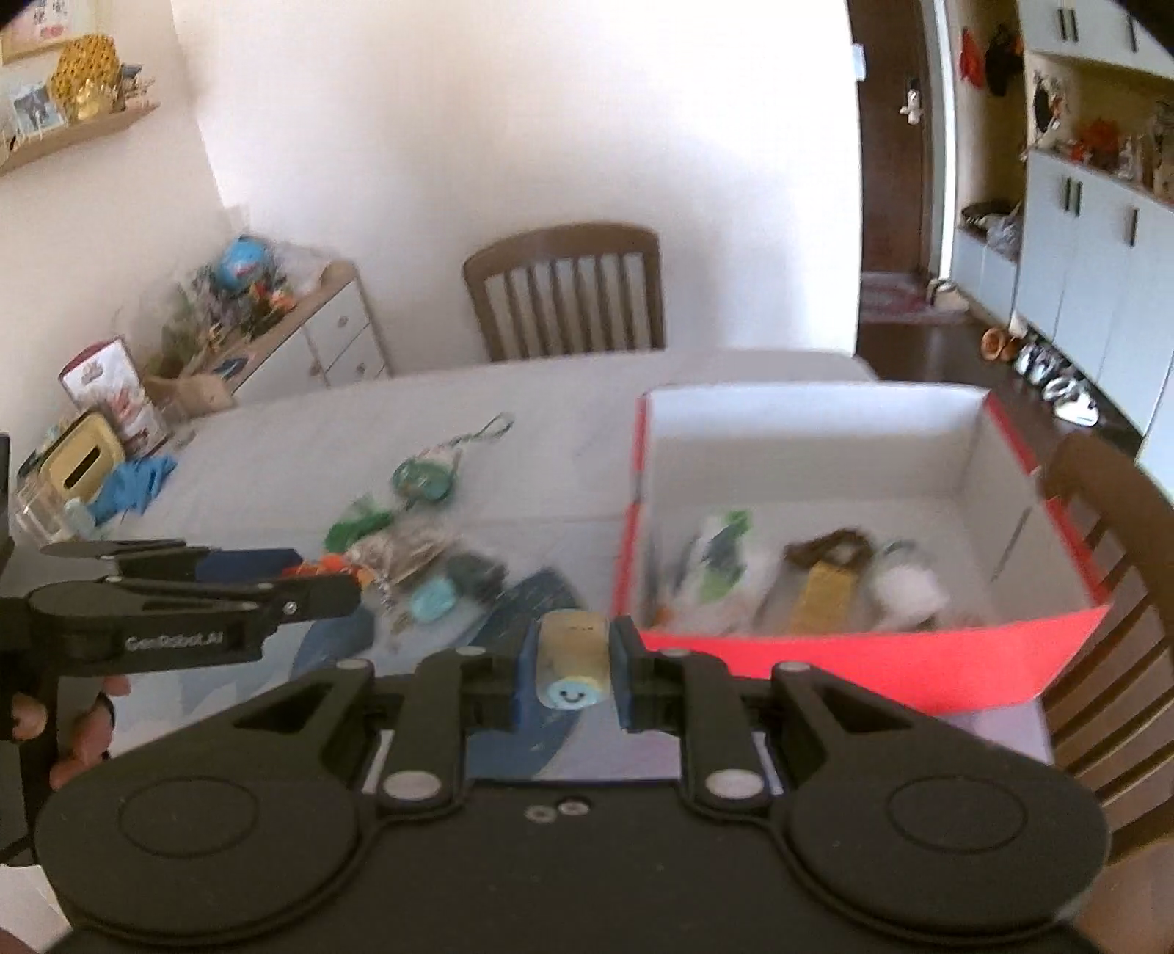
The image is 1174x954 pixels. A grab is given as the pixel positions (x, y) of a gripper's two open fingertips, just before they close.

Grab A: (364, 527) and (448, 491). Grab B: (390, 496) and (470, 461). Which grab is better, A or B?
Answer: B

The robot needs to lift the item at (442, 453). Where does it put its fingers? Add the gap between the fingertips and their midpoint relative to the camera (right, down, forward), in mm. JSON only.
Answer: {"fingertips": [[385, 494], [467, 480]], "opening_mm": 89, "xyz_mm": [-146, -14, 525]}

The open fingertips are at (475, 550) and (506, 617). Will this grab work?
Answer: Yes

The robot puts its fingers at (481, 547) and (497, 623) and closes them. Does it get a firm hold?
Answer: Yes

